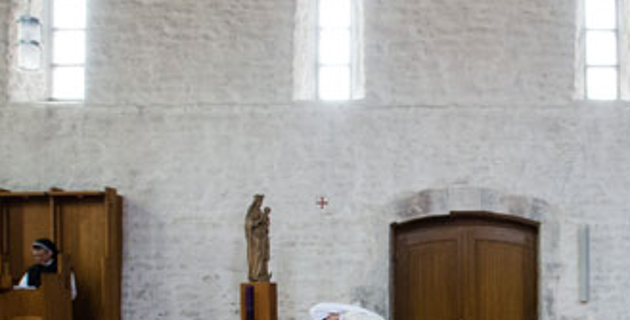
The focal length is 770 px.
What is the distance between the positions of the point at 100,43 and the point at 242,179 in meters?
2.29

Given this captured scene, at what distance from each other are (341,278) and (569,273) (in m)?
2.58

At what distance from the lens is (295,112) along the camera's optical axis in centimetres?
887

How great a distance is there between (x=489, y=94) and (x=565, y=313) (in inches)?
103

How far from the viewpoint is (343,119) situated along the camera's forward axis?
8819mm

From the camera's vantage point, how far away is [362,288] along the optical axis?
859cm

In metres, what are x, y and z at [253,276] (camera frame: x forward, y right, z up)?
(7.47, -0.59, -1.14)

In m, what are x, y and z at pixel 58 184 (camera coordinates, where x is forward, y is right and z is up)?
(8.97, -2.92, -0.29)

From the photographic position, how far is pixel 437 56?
8824 millimetres

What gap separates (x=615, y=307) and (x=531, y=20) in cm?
341

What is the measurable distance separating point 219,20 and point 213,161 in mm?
1641

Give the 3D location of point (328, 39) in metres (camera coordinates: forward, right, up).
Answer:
(9.29, 0.17, 1.43)

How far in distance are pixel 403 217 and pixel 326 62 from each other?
2.09 m

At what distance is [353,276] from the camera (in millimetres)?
8624

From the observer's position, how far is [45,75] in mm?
9498

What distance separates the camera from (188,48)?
907cm

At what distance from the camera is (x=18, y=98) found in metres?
9.32

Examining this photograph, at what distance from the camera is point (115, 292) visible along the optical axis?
867 cm
